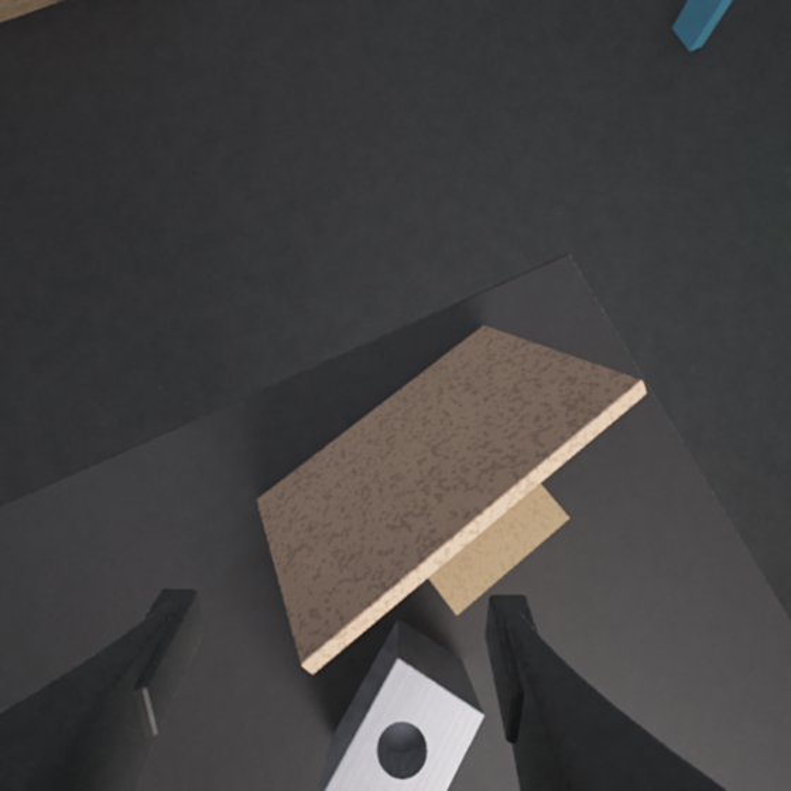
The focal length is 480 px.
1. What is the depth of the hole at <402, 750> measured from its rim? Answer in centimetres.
2.1
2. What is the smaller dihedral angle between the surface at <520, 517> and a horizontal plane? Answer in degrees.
0
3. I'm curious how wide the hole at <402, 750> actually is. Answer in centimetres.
2.1
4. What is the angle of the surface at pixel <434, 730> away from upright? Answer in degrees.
90
